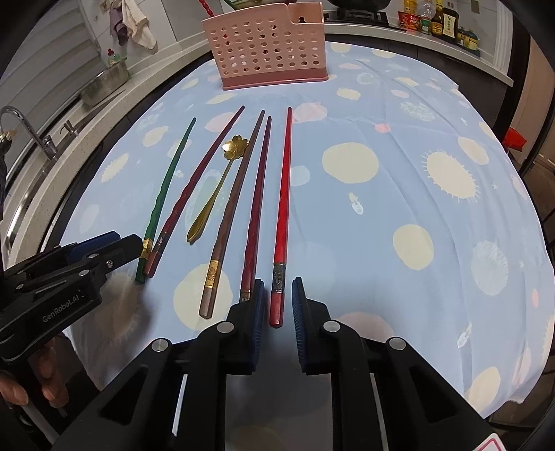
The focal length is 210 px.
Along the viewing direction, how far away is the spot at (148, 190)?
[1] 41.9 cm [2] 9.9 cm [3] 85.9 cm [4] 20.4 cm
4
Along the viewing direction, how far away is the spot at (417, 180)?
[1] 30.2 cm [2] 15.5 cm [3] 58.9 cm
2
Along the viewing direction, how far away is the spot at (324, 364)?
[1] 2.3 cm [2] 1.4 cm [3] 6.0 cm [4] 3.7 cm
3
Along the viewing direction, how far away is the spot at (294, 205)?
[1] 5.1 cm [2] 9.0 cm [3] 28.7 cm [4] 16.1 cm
4
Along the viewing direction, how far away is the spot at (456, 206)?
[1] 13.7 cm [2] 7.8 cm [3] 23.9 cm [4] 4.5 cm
1
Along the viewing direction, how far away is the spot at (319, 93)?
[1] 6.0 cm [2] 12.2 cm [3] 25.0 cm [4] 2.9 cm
3
